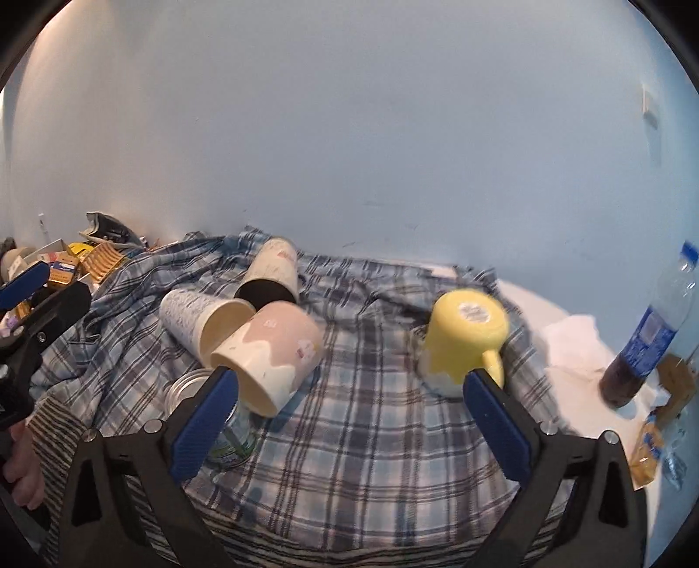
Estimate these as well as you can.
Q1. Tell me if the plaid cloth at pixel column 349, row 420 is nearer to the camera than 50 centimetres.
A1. yes

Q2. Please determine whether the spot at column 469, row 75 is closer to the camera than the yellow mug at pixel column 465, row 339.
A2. no

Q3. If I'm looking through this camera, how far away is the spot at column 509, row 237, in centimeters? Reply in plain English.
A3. The spot at column 509, row 237 sits about 46.4 centimetres away.

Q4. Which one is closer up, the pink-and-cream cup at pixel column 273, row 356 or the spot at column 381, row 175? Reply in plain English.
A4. The pink-and-cream cup at pixel column 273, row 356, by the look of it.

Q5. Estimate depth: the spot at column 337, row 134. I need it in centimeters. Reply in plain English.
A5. 40.3 centimetres from the camera.

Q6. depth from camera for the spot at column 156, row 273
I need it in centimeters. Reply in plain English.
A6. 38.4 centimetres from the camera.

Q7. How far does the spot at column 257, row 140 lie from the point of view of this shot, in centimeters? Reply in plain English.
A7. 41.7 centimetres or so.

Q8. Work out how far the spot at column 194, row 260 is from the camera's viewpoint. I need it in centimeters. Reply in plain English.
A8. It's 45.1 centimetres away.

